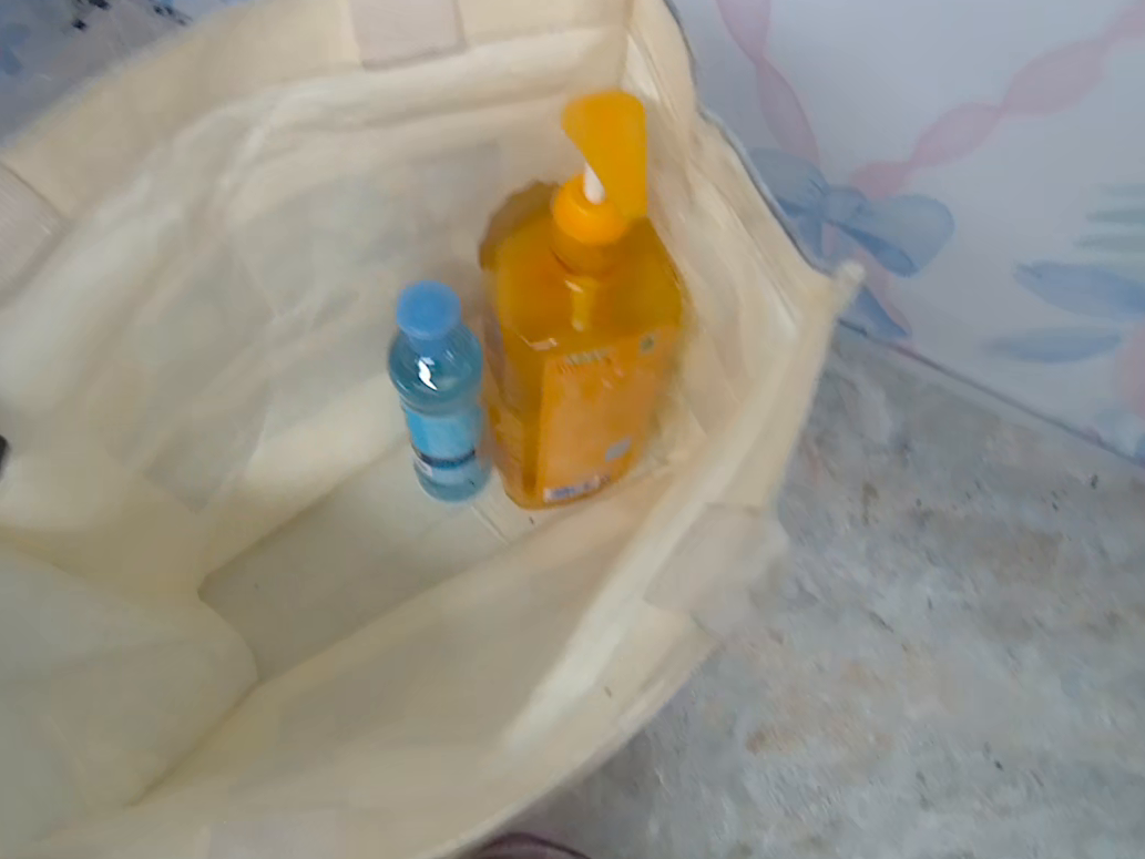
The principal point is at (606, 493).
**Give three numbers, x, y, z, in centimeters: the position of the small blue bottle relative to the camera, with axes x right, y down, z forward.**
(-6.8, -6.2, 37.6)

